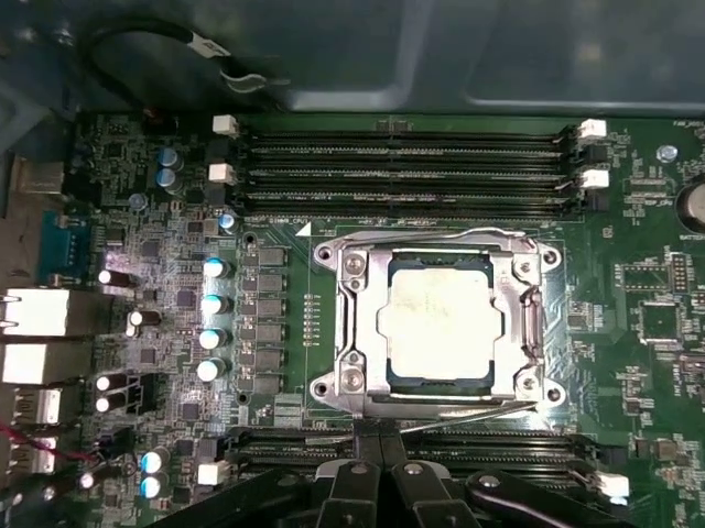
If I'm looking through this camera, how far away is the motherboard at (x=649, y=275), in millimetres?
Approx. 181 millimetres.
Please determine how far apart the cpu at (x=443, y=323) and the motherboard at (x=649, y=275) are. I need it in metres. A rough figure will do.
Approx. 0.09 metres.
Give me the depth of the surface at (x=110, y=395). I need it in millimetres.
Approx. 169 millimetres.
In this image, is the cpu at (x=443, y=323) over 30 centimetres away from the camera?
No.
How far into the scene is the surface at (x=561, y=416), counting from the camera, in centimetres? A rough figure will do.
Approx. 17 centimetres.
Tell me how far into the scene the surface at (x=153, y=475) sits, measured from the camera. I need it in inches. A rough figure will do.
Approx. 7 inches.
